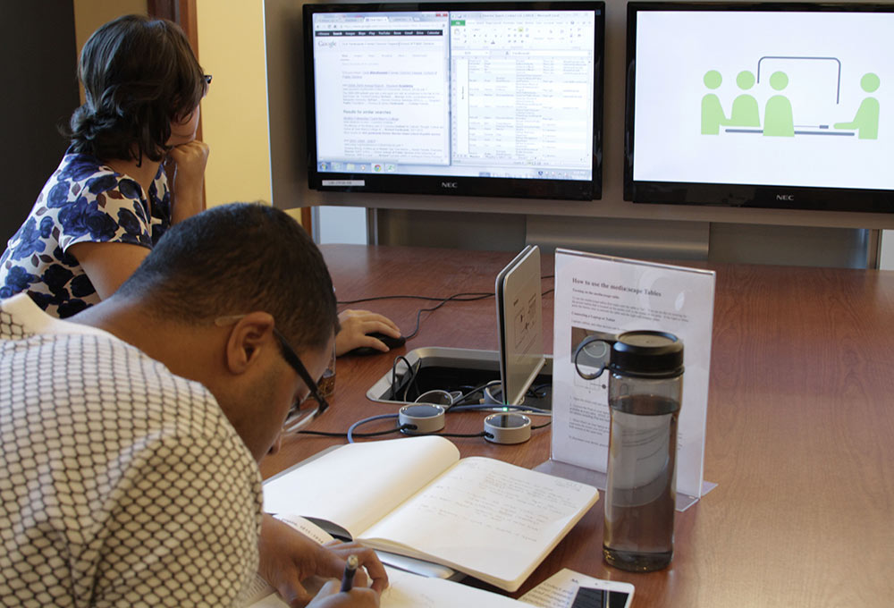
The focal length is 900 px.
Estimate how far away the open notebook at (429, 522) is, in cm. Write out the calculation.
Edge pixels: (264, 485), (597, 499)
Real size: about 36.4 cm
Apparent size = sqrt((597 - 264)^2 + (499 - 485)^2) = 333 px
Depth = focal length * real size / apparent size = 900 * 36.4 / 333 = 98.4 cm
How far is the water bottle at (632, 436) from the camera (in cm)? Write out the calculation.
Edge pixels: (628, 330), (628, 571)
Real size: about 23.5 cm
Apparent size = 571 - 330 = 241 px
Depth = focal length * real size / apparent size = 900 * 23.5 / 241 = 87.8 cm
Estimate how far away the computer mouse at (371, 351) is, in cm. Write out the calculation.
Edge pixels: (346, 355), (406, 339)
Real size: about 11.0 cm
Apparent size = sqrt((406 - 346)^2 + (355 - 339)^2) = 62 px
Depth = focal length * real size / apparent size = 900 * 11.0 / 62 = 159.7 cm
